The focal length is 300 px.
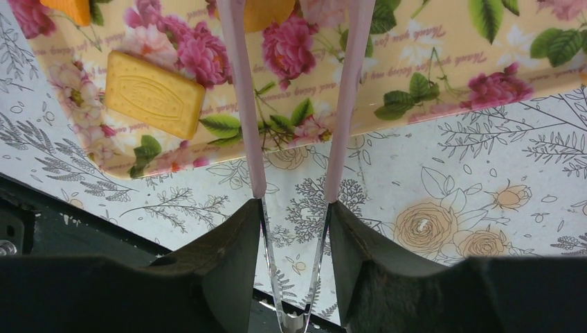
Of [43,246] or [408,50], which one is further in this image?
[43,246]

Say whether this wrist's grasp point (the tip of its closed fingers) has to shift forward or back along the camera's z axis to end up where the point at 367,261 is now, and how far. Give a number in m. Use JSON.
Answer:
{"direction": "back", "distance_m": 0.078}

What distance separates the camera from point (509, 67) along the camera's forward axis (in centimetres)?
15.5

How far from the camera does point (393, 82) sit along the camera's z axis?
0.163m

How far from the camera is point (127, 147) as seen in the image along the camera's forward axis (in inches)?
7.76

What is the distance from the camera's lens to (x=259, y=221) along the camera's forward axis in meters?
0.135

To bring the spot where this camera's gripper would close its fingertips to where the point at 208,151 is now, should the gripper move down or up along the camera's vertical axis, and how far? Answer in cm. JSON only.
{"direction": "up", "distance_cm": 3.0}

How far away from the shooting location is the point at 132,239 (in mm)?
230

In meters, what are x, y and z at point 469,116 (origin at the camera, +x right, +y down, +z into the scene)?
(0.099, -0.031, 0.169)

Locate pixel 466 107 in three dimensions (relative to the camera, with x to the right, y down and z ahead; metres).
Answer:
(0.087, -0.032, 0.152)

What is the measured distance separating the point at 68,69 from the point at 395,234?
0.229m

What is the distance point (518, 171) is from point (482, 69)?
0.068 m

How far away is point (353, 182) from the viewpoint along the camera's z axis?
192mm

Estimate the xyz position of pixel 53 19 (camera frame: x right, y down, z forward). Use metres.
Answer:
(-0.138, -0.085, 0.169)

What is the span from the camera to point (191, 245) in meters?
0.088

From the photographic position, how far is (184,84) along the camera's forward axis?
16.8 cm

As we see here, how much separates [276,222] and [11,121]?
0.194 meters

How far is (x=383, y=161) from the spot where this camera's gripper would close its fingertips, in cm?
6.9

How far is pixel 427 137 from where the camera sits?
176 millimetres

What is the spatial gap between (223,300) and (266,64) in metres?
0.130

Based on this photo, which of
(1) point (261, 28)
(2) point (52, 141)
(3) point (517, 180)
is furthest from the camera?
(2) point (52, 141)

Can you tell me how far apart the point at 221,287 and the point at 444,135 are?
15.5 centimetres

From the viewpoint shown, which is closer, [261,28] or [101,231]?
[261,28]

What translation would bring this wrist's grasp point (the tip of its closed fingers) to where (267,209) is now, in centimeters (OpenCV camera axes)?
(-1.9, 0.9, 5.7)

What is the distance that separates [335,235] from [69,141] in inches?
7.76

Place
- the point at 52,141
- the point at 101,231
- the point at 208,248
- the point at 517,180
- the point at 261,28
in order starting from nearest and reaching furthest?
the point at 208,248 → the point at 261,28 → the point at 517,180 → the point at 52,141 → the point at 101,231

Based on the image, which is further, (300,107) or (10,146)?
(10,146)
